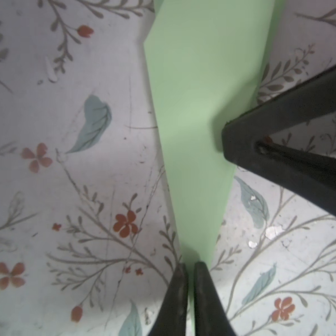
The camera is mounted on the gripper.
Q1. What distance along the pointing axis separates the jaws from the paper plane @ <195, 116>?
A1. Around 3.3 centimetres

